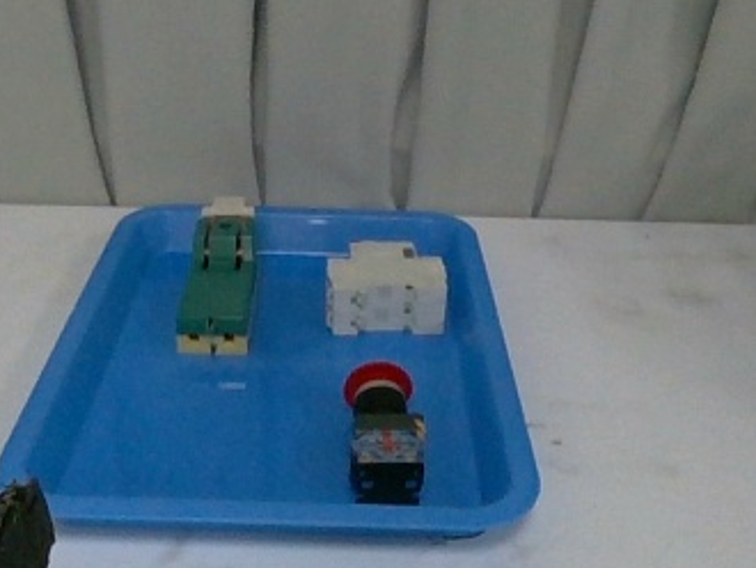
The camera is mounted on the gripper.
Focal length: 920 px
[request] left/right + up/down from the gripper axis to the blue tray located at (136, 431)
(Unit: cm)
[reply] 11.3 centimeters left / 25.1 centimeters down
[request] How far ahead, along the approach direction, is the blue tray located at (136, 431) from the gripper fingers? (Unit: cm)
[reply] 33.3 centimeters
